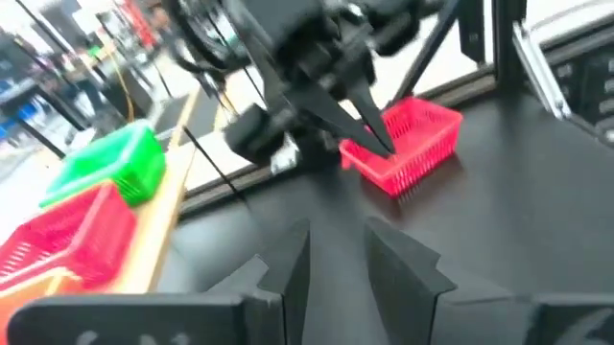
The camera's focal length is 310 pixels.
Which is closer: the surface at (390, 196), the surface at (5, 109)? -> The surface at (390, 196).
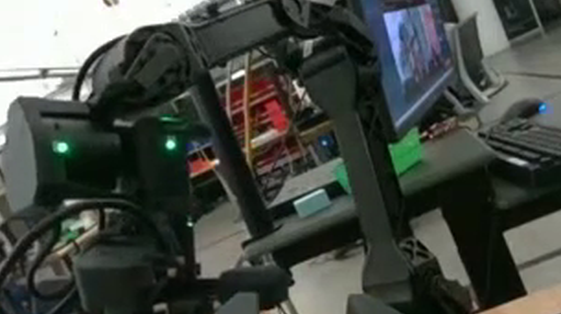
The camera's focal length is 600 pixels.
Which is closer: the surface at (431, 98), the surface at (100, 103)? -> The surface at (100, 103).
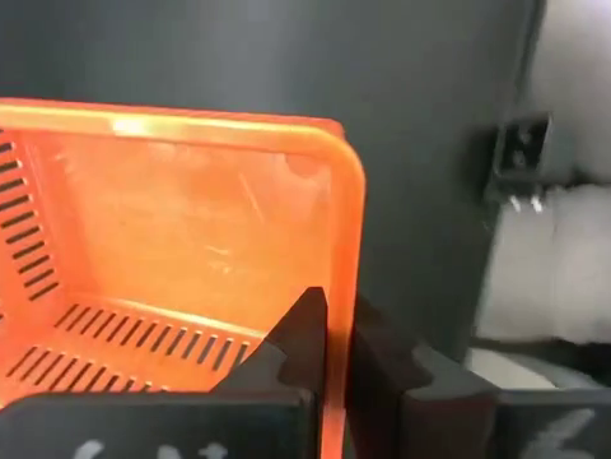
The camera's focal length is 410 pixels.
Which is closer: the surface at (517, 119), the surface at (313, 179)? -> The surface at (313, 179).
